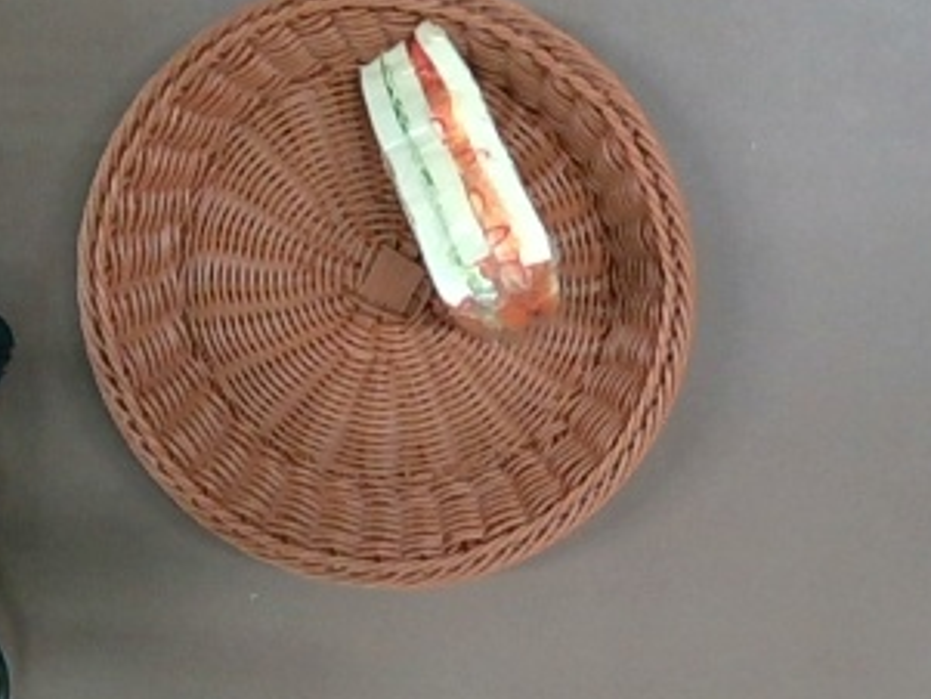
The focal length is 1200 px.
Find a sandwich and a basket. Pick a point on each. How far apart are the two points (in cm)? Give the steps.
Sandwich: at (459, 180), depth ≈ 51.1 cm
Basket: at (273, 422), depth ≈ 61.3 cm
Difference across the image ≈ 14.9 cm
Depth difference = 61.3 - 51.1 = 10.2 cm
Total distance = sqrt(difference across the image^2 + depth difference^2) = sqrt(14.9^2 + 10.2^2) = 18.1 cm
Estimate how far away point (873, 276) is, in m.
0.617
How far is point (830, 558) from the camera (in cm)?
64.4
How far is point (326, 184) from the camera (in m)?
0.591
